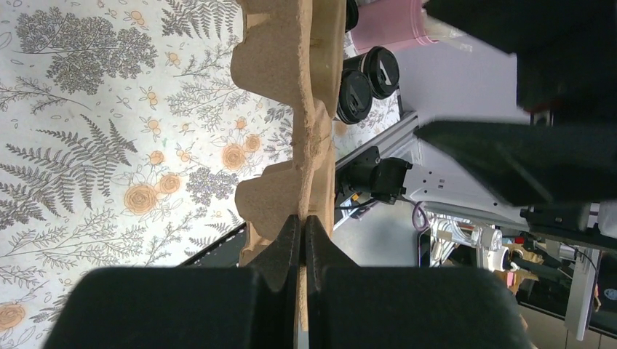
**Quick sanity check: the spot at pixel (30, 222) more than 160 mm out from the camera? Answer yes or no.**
yes

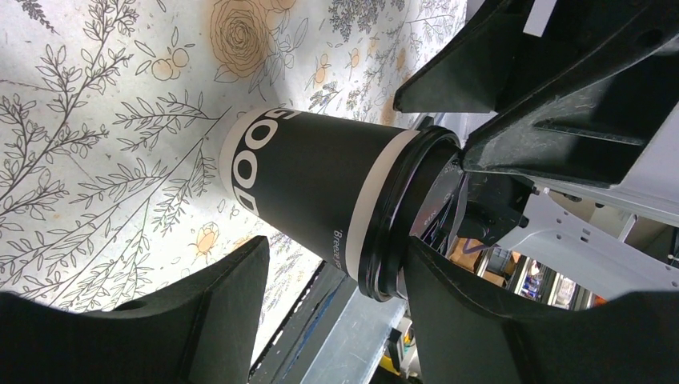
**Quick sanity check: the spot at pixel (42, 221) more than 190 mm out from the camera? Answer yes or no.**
no

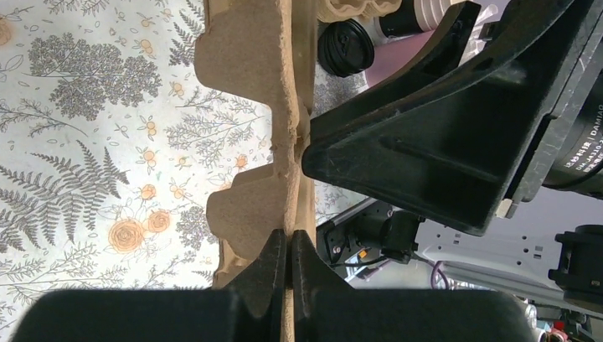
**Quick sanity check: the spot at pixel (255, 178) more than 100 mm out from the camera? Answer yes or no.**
yes

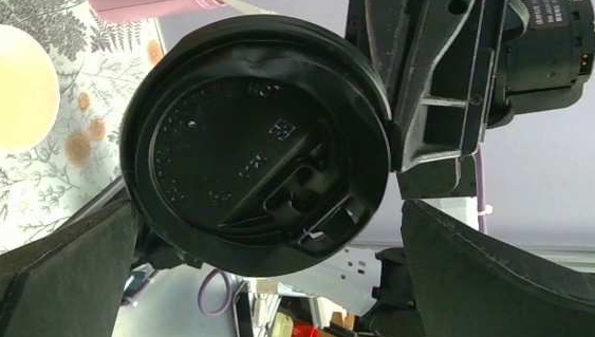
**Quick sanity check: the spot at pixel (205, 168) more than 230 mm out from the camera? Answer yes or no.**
no

